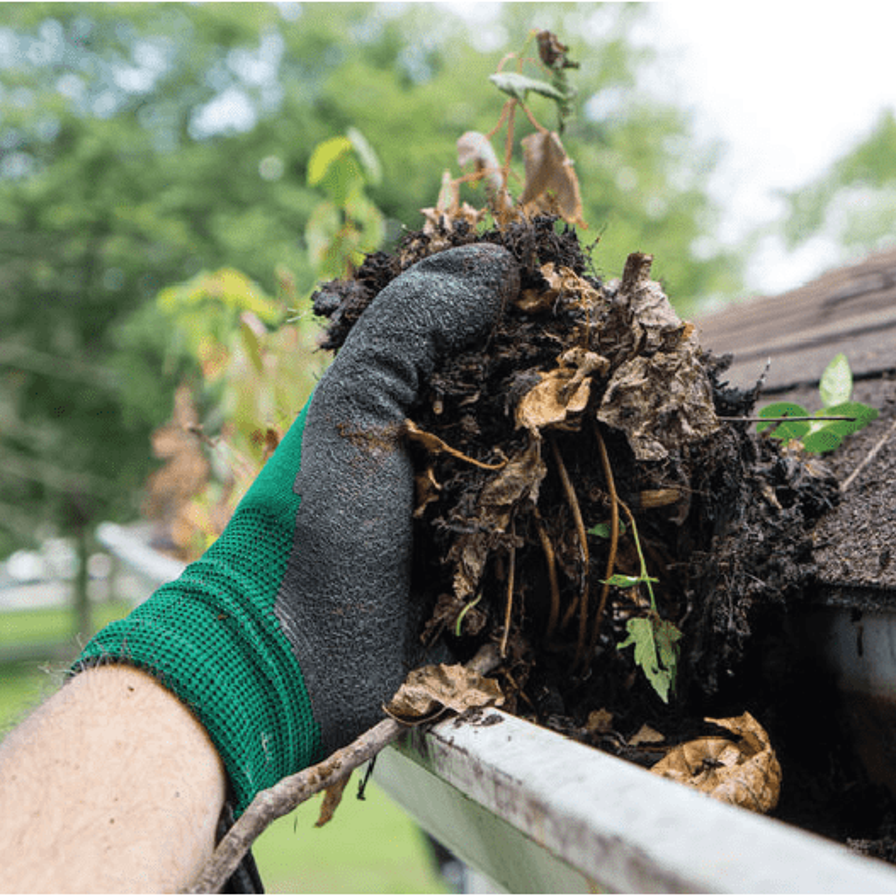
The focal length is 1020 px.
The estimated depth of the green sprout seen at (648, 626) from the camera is 12 inches.
